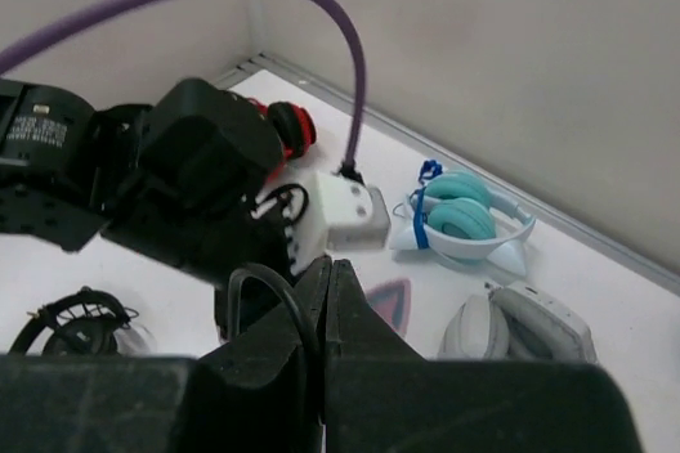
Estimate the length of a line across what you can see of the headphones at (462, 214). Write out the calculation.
Real size ≈ 16.2 cm
Endpoints: (405, 203), (531, 229)
Size in pixels = √((531 − 405)² + (229 − 203)²) = 129 px
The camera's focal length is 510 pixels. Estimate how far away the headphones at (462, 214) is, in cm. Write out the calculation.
Depth = focal length × real size / size in pixels = 510 × 16.2 / 129 = 64.0 cm
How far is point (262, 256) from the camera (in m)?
0.353
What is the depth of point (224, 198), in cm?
29.7
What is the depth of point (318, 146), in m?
0.813
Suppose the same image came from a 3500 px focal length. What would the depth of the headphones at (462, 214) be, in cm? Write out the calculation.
Depth = focal length × real size / size in pixels = 3500 × 16.2 / 129 = 439.5 cm
